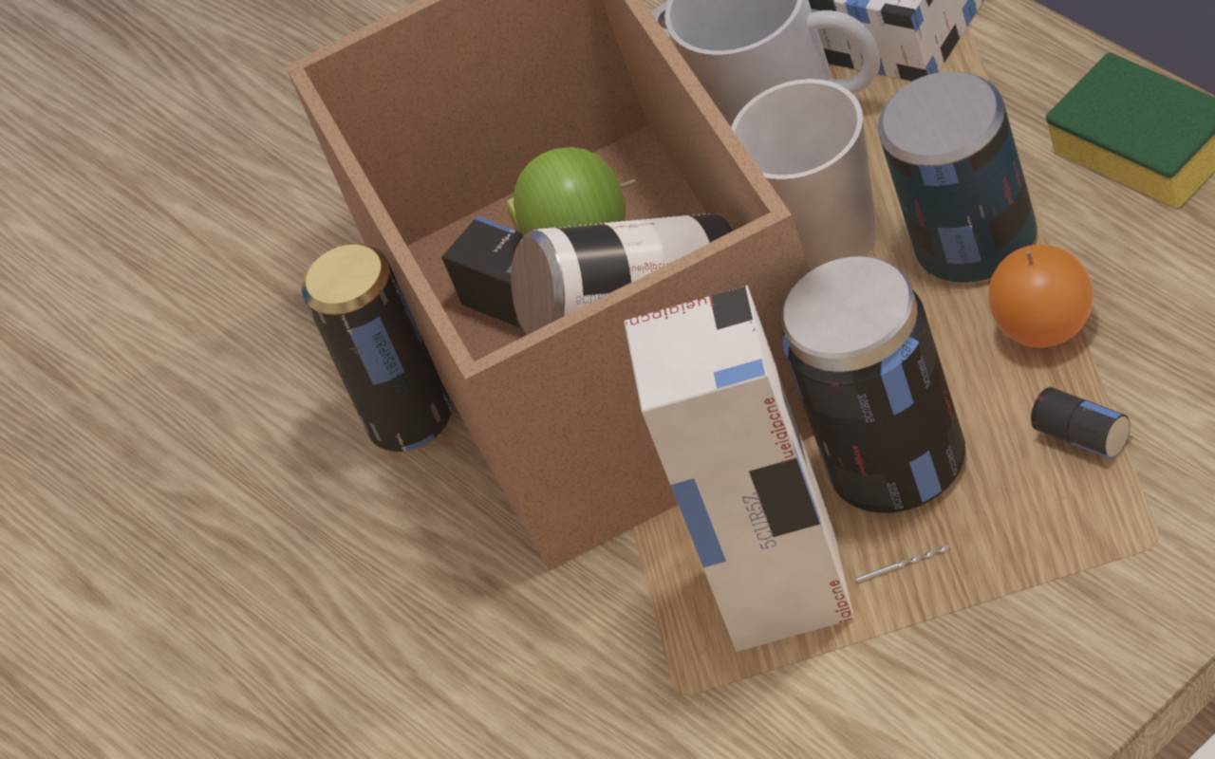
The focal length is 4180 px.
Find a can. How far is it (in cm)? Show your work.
Pixel: (957, 175)
Opposite edges: (928, 75), (989, 279)
Span in the image = √((989 - 928)² + (279 - 75)²) = 213 px
Real span ≈ 12.6 cm
Depth = focal length · real span / span in the image = 4180 · 12.6 / 213 = 247.3 cm
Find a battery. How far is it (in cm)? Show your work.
Pixel: (1080, 422)
Opposite edges: (1034, 405), (1126, 439)
Span in the image = √((1126 - 1034)² + (439 - 405)²) = 98 px
Real span ≈ 5.5 cm
Depth = focal length · real span / span in the image = 4180 · 5.5 / 98 = 234.6 cm
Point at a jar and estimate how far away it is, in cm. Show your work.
Pixel: (872, 384)
Opposite edges: (833, 261), (910, 508)
Span in the image = √((910 - 833)² + (508 - 261)²) = 259 px
Real span ≈ 15.1 cm
Depth = focal length · real span / span in the image = 4180 · 15.1 / 259 = 243.7 cm
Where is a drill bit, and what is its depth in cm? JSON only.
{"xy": [900, 564], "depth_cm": 232.2}
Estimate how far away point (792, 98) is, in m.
2.47
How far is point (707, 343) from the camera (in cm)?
218.3
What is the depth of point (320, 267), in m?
2.41
